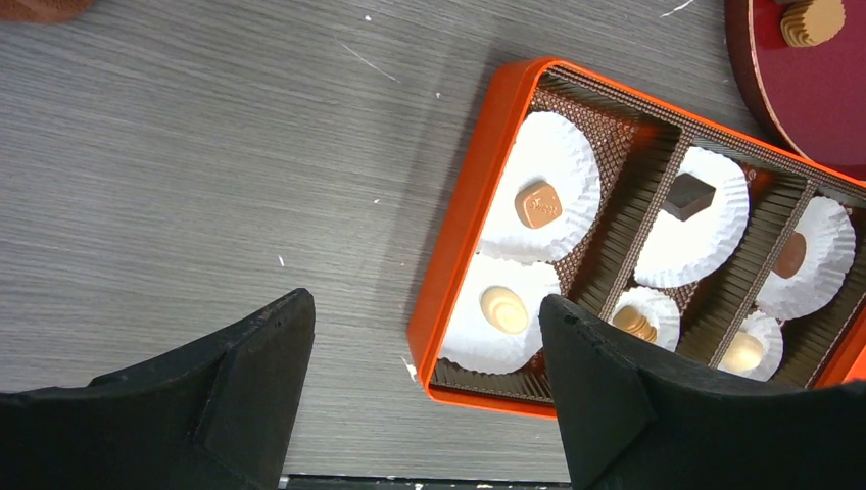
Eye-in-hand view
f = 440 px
The arm's lateral step to align the jaws with the box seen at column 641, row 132 is 13.3cm to the right.
From where the picture was taken, the round red plate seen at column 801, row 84 is about 29.9cm away.
The caramel chocolate seen at column 788, row 262 is positioned to the gripper's right.
To line up with the round red plate, the gripper must shift right.
Counting only the direction the gripper points, the box is ahead of the jaw tips by 14.9cm.
